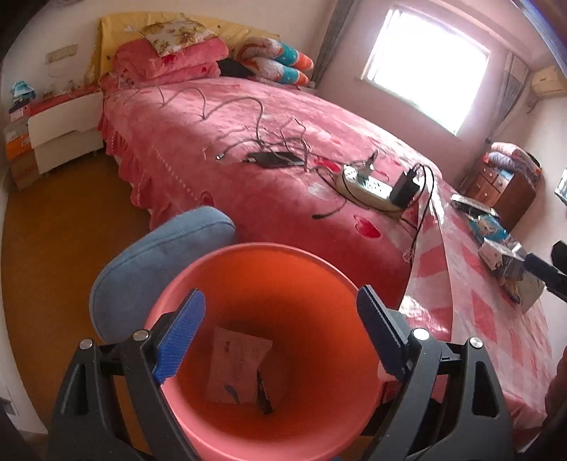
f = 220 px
Q: From the camera, how far is the point at (436, 146)? Report lengths in cm.
A: Approx. 200.8 cm
Q: From the camera, how far is the point at (116, 264)? Report lengths in cm.
A: Approx. 18.3 cm
Q: From the camera, how far is the point at (108, 120)? Report lengths in cm.
A: Approx. 70.8 cm
Q: From the camera, how far is the point at (288, 219)? Report lengths in cm.
A: Approx. 34.4 cm
Q: From the camera, how far is the point at (410, 342)? Report lengths in cm.
A: Approx. 6.7 cm
Q: From the camera, how far is the point at (245, 176)? Report lengths in cm.
A: Approx. 39.0 cm
